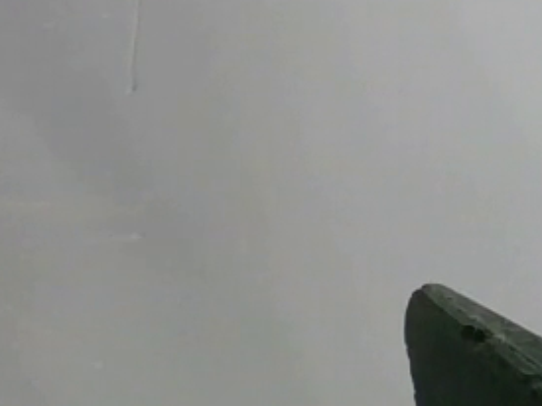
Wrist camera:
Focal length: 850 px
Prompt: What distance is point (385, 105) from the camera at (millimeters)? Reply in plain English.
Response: Looking through the camera, point (385, 105) is about 534 mm away.

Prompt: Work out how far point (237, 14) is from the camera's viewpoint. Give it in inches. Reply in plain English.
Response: Point (237, 14) lies at roughly 19.3 in from the camera.

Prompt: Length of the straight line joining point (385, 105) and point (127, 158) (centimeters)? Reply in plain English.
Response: The 3D distance between point (385, 105) and point (127, 158) comes to 16.1 cm.

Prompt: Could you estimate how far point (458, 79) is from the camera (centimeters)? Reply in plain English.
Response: From the lens, point (458, 79) is about 54.0 cm away.

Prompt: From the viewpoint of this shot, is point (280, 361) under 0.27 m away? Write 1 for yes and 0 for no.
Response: 0

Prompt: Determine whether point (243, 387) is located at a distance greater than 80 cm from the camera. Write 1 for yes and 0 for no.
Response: 0

